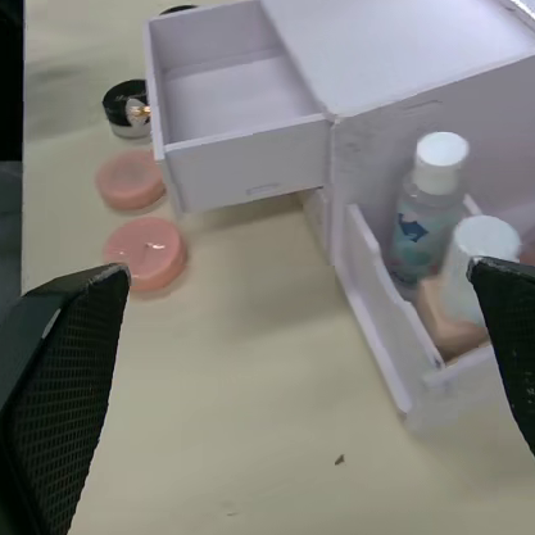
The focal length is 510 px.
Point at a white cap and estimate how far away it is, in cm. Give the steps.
Pixel: (441, 152)
Opposite edges: (431, 194), (446, 133)
Size in pixels = √((446 − 431)² + (194 − 133)²) = 63 px
True size ≈ 2.8 cm
Distance = focal length × true size / size in pixels = 510 × 2.8 / 63 = 22.7 cm
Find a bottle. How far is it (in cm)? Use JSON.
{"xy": [430, 212], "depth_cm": 23.4}
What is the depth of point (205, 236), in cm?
35.3
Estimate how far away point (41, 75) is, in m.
0.50
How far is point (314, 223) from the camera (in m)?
0.33
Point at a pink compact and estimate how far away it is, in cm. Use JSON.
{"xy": [148, 244], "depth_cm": 34.1}
